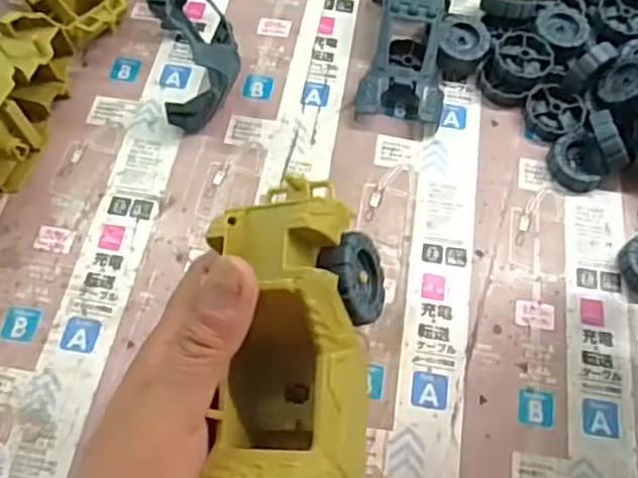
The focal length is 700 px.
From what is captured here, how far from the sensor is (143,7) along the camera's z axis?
1.699 feet

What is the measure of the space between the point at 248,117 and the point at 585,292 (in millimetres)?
242

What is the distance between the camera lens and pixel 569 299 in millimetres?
423

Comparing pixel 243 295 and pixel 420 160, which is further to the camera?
pixel 420 160

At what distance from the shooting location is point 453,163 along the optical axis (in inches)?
18.13

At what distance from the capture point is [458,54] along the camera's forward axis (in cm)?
47.6

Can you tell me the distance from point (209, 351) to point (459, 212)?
237mm

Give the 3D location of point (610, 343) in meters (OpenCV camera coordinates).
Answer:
(0.171, 0.061, 0.409)

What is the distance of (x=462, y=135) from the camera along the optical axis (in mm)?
470

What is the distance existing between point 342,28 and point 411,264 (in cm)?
19.1

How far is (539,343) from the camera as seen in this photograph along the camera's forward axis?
409 millimetres

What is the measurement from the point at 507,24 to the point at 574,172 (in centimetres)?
12.4

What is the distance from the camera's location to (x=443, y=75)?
0.495 meters

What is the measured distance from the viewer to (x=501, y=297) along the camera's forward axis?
0.420 metres

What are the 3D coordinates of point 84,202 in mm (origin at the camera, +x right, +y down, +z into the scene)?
(-147, -24, 445)

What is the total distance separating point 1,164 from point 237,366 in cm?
23.4

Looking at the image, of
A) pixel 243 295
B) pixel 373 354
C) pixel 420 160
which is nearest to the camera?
pixel 243 295

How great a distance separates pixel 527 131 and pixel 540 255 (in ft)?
0.303

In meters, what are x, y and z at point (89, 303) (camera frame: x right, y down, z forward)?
(-0.134, 0.037, 0.416)

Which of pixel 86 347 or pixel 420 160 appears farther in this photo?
pixel 420 160

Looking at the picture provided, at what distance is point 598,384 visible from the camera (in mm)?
399

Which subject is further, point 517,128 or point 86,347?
point 517,128

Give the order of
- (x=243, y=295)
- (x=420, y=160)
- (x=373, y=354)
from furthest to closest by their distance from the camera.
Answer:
(x=420, y=160) > (x=373, y=354) > (x=243, y=295)
